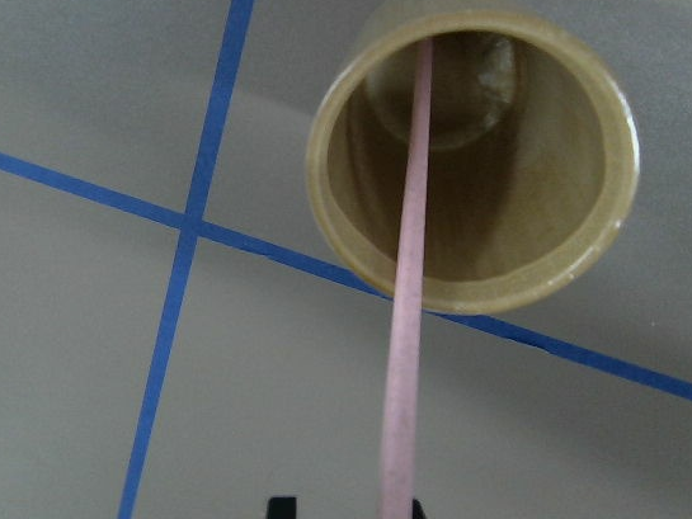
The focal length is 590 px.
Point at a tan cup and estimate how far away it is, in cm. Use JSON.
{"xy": [472, 151], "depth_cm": 24.9}
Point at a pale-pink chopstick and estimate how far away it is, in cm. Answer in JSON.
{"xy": [405, 289], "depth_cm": 14.5}
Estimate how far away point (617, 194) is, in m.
0.142
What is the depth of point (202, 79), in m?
0.277
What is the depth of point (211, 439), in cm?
38.1
